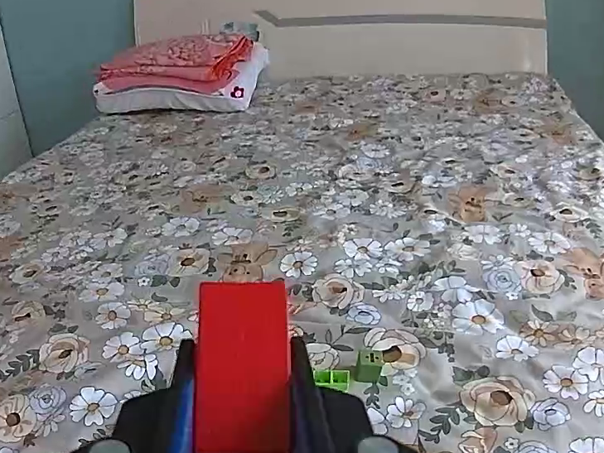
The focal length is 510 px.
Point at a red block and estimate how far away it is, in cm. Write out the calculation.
Location: (243, 354)
Edges: (196, 371), (289, 372)
Span in pixels = sqrt((289 - 196)^2 + (372 - 371)^2) = 93 px
True span ≈ 2.0 cm
Depth = focal length * true span / span in pixels = 510 * 2.0 / 93 = 11.0 cm
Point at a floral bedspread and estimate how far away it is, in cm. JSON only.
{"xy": [454, 227], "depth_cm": 90.3}
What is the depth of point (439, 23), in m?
1.764
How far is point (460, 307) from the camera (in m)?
0.691
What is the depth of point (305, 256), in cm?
87.3
